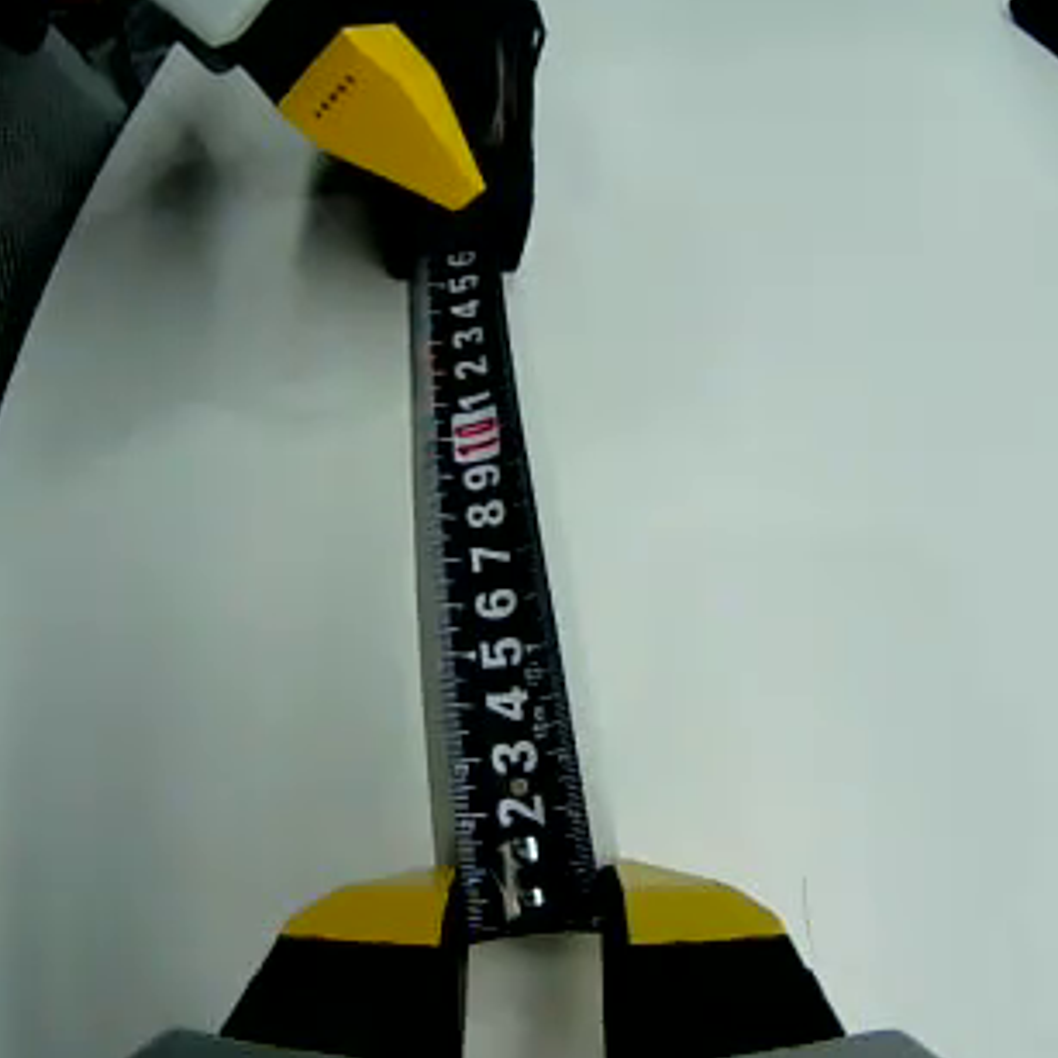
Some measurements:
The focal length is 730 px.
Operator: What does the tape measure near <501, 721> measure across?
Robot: around 2.4 cm
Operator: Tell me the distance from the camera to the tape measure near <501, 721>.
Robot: around 12.7 cm
